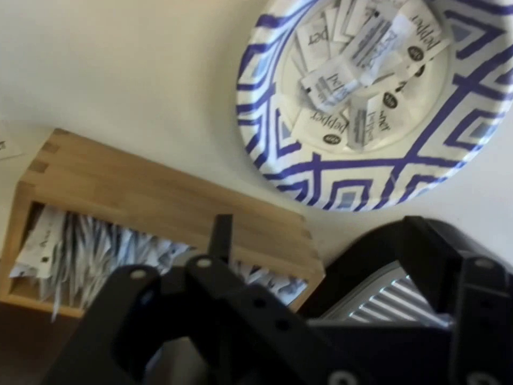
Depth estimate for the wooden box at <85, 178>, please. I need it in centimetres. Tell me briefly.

The camera sees the wooden box at <85, 178> at a depth of 20.8 cm.

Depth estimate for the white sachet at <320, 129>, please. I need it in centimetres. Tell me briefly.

The camera sees the white sachet at <320, 129> at a depth of 24.6 cm.

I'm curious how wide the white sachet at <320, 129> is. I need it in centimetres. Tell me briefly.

The span of the white sachet at <320, 129> from edge to edge is 2.2 cm.

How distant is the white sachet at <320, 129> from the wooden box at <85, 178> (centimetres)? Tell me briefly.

Straight-line distance, the wooden box at <85, 178> to the white sachet at <320, 129>: 14.1 cm.

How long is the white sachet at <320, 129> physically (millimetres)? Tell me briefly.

The maximum extent of the white sachet at <320, 129> is roughly 35 mm.

